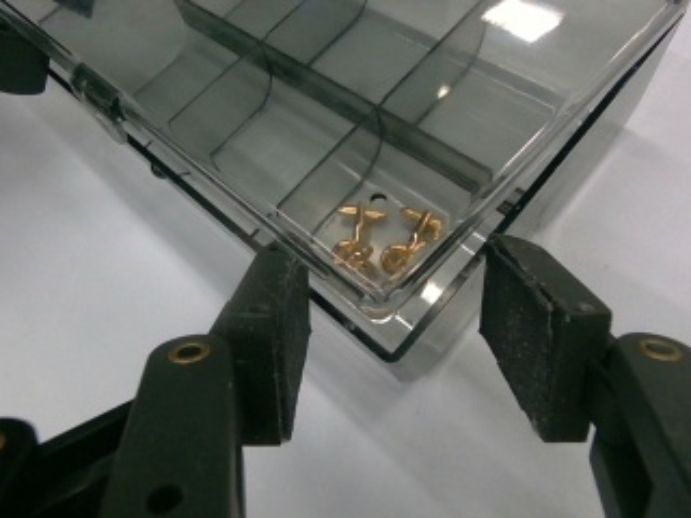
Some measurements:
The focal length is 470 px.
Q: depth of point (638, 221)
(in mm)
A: about 143 mm
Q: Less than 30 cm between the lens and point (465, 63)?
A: yes
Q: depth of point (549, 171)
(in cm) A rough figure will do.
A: about 9 cm
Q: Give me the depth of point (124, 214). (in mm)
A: about 192 mm
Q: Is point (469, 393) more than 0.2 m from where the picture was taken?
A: no
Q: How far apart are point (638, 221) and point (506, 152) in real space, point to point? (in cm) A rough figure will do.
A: about 5 cm
